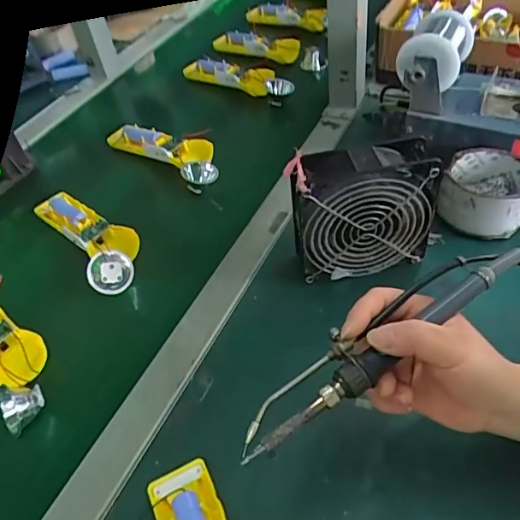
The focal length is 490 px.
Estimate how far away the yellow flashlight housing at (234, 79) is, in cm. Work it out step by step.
Edges: (183, 68), (266, 83)
Real size ~ 13.1 cm
Size in the image = sqrt((266 - 183)**2 + (83 - 68)**2) = 84 px
Distance from the camera = focal length * real size / size in the image = 490 * 13.1 / 84 = 76.4 cm
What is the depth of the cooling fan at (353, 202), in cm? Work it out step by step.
Edges: (283, 174), (441, 174)
Real size ~ 14.6 cm
Size in the image = 441 - 283 = 158 px
Distance from the camera = focal length * real size / size in the image = 490 * 14.6 / 158 = 45.3 cm
